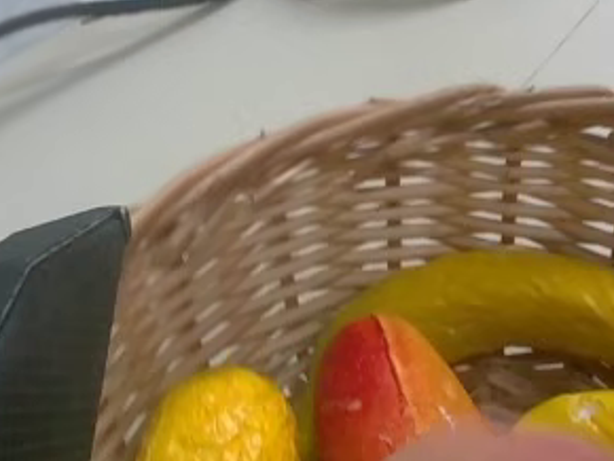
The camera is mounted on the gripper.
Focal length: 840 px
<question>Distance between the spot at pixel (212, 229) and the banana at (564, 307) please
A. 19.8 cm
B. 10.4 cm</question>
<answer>B. 10.4 cm</answer>
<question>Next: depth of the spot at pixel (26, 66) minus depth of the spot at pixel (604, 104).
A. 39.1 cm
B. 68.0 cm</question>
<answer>A. 39.1 cm</answer>
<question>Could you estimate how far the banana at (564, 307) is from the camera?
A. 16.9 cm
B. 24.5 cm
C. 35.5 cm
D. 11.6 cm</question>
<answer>B. 24.5 cm</answer>
